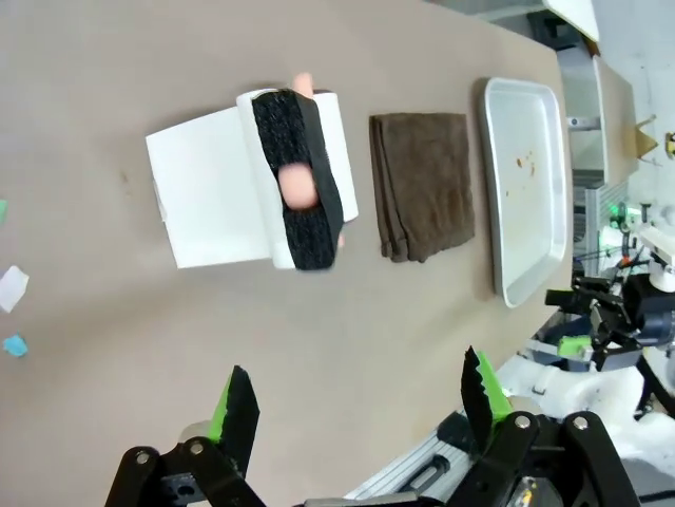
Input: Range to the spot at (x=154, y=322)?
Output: 26.8 centimetres
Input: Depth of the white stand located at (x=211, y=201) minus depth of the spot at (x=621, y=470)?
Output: 17.8 centimetres
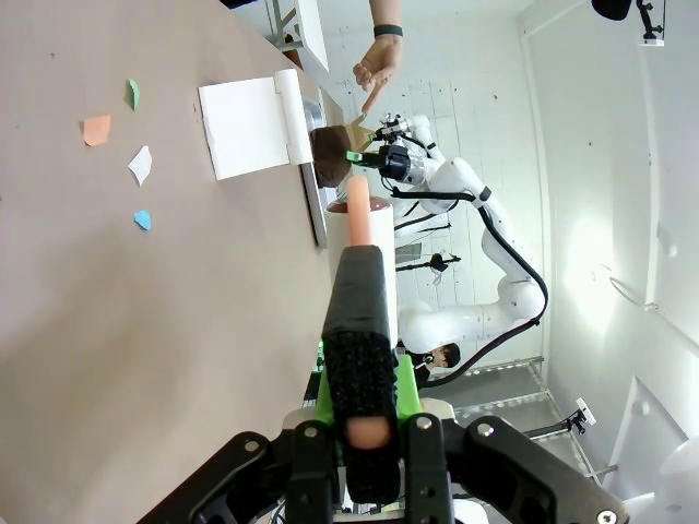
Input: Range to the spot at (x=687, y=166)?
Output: 154.8 centimetres
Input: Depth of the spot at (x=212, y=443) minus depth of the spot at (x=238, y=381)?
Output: -7.6 centimetres
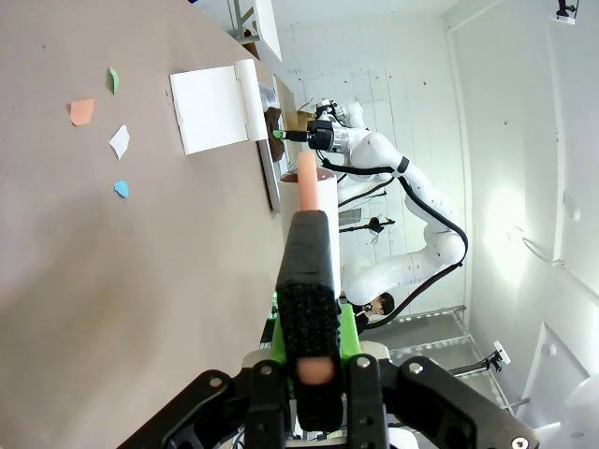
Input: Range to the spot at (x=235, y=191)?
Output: 57.6 centimetres
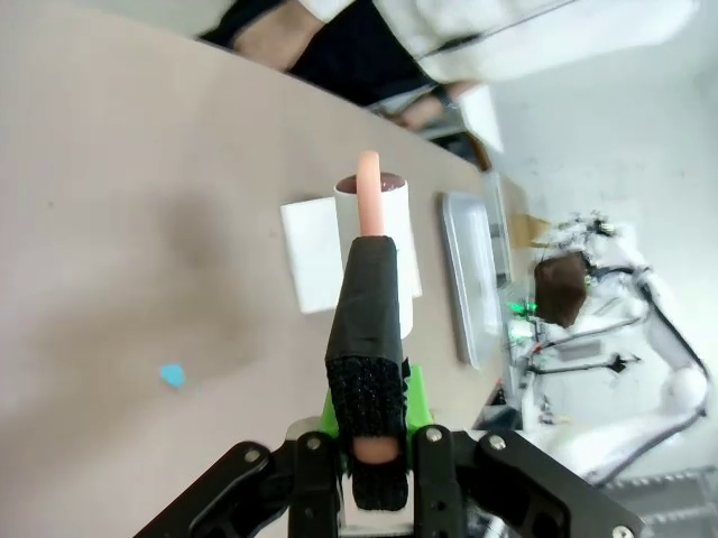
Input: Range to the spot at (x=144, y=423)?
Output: 22.2 centimetres
